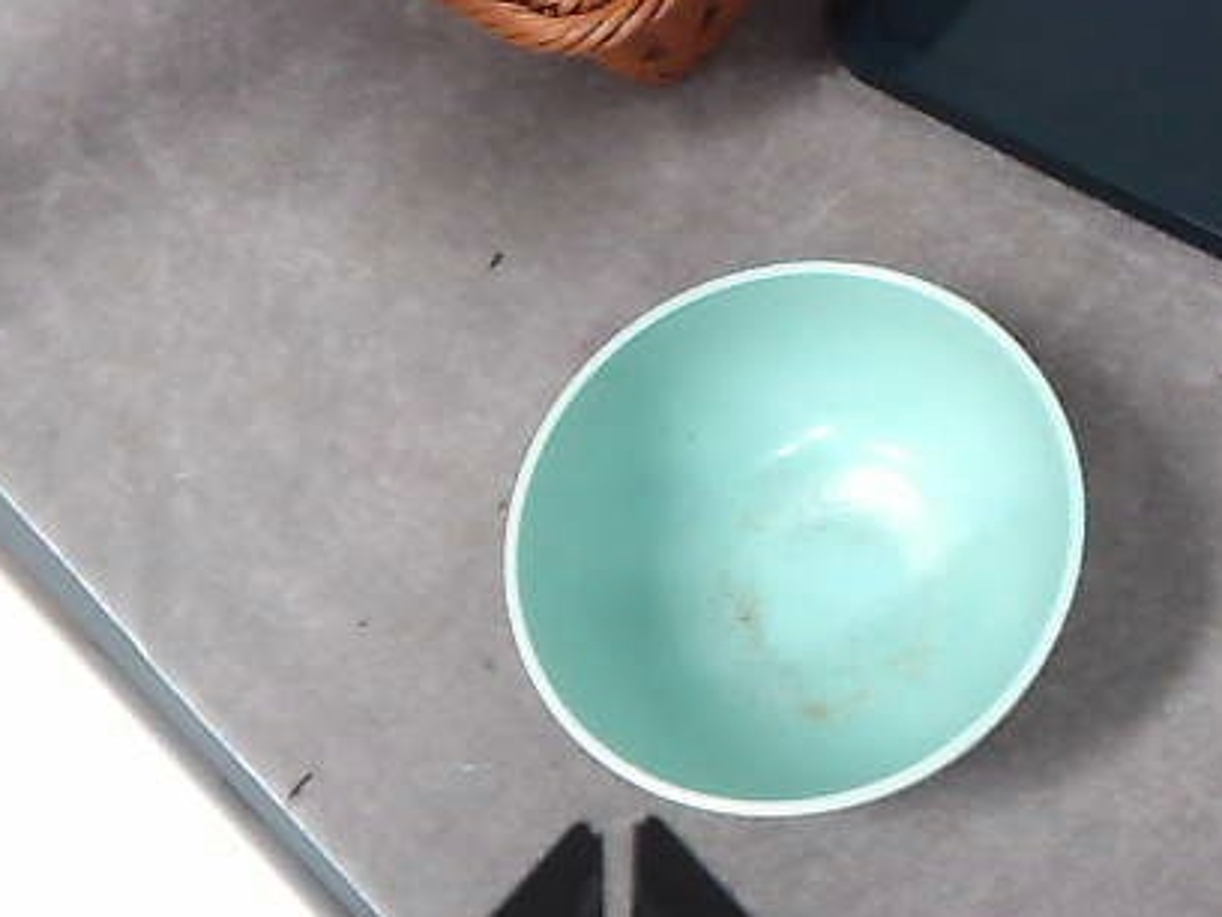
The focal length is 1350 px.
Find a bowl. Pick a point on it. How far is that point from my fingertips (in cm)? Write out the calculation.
Where the fingertips would meet: pixel (621, 865), depth: about 12.3 cm
Bowl: pixel (798, 516), depth: about 33.5 cm
Forward = object depth - fingertip depth = 33.5 - 12.3 = 21.2 cm
Right of the fingertips: about 4.6 cm
Down from the fingertips: about -3.6 cm
Straight-line distance = sqrt(forward^2 + right^2 + down^2) = sqrt(21.2^2 + 4.6^2 + (-3.6)^2) = 22.0 cm
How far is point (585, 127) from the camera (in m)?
0.399
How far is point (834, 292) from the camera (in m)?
0.307
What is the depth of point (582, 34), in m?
0.330
